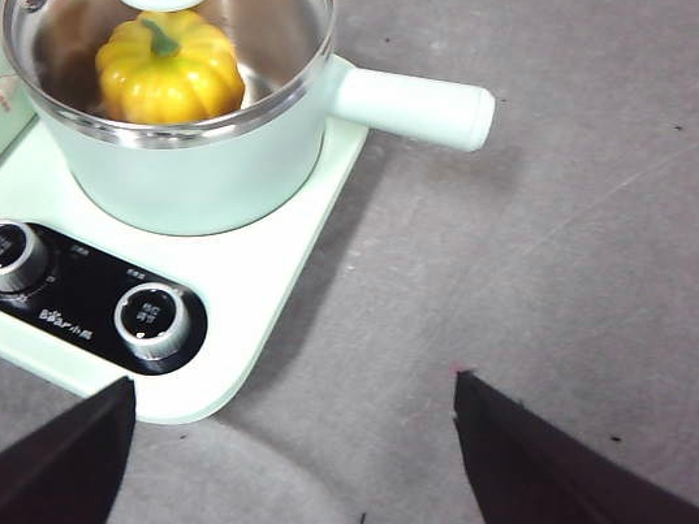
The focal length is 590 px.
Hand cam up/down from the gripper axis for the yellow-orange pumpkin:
Up.
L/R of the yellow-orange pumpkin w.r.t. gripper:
Left.
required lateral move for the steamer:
Left.
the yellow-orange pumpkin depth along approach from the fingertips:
23 centimeters.
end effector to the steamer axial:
16 centimeters.
